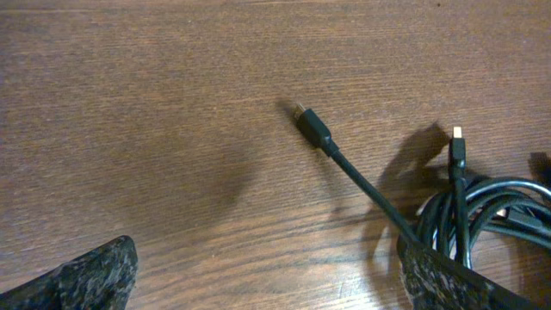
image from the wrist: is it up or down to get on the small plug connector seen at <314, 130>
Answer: up
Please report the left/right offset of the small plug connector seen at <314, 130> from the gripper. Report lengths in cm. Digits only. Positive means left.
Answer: -2.2
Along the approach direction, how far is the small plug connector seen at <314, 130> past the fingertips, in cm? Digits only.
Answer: 7.6
